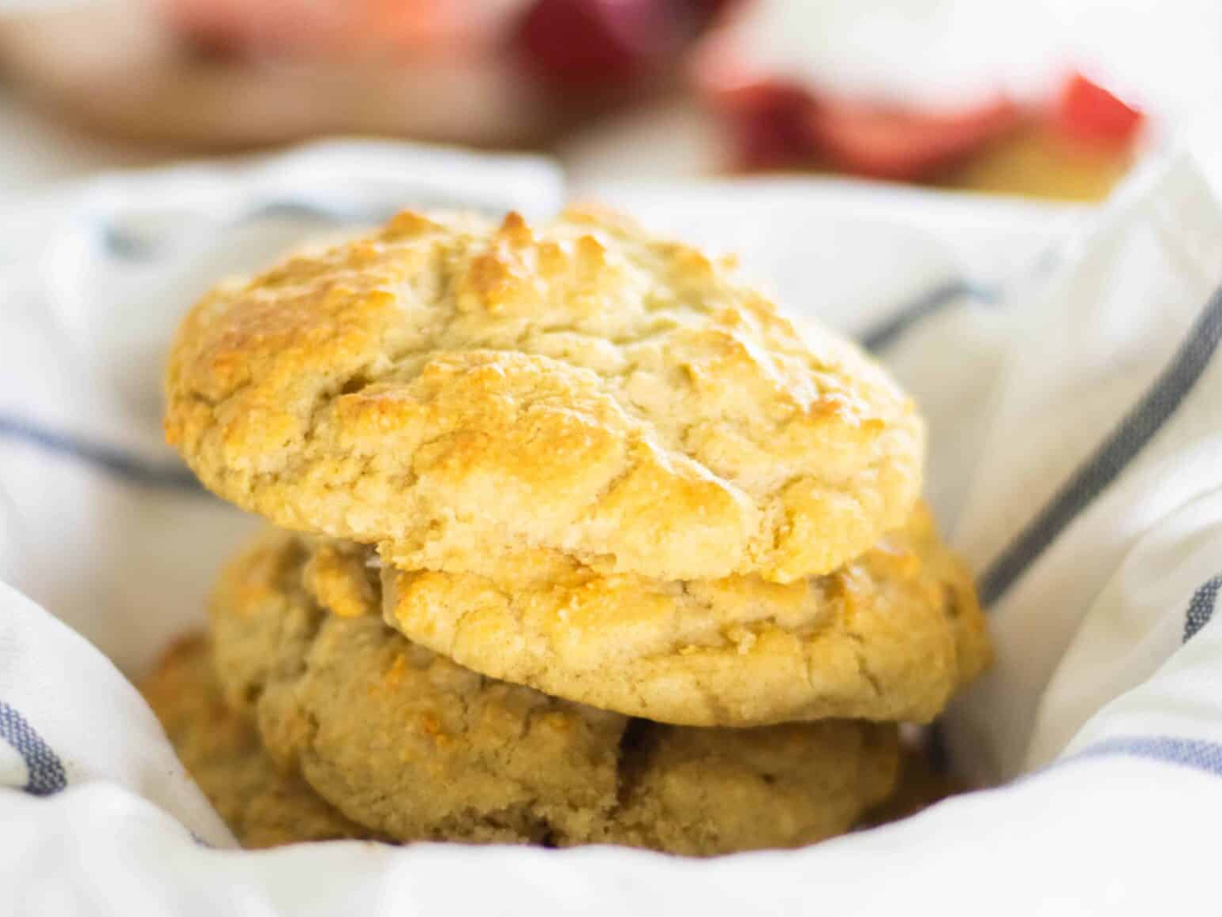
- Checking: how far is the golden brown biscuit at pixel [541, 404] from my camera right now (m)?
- 0.207 meters
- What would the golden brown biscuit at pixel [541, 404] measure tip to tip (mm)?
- 73 millimeters
